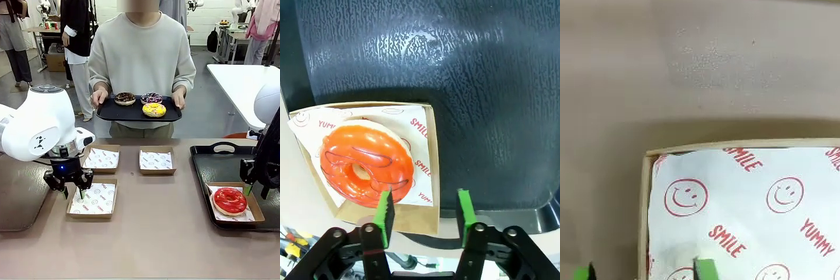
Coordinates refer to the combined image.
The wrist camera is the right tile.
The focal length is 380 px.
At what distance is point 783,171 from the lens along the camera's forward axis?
0.17 meters

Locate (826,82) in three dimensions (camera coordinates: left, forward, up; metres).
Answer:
(-0.055, 0.160, 0.025)

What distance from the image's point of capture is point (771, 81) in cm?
15.5

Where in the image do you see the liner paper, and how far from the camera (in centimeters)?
(776, 209), 16.9 centimeters

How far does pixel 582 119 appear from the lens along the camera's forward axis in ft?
0.48

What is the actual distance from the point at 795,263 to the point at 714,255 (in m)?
0.04

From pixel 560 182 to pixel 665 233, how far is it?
1.96 inches

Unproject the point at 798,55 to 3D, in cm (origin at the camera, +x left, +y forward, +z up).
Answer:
(-4.1, 15.5, 3.5)

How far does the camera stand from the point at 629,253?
162mm

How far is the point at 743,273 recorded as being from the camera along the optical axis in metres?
0.17

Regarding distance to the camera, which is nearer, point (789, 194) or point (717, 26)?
point (717, 26)

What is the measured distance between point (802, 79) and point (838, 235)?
80mm

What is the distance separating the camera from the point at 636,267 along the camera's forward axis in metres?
0.17

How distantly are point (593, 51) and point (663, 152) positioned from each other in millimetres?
47

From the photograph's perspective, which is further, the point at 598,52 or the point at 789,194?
the point at 789,194

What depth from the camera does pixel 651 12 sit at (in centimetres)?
14.1

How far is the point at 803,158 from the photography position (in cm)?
16.5
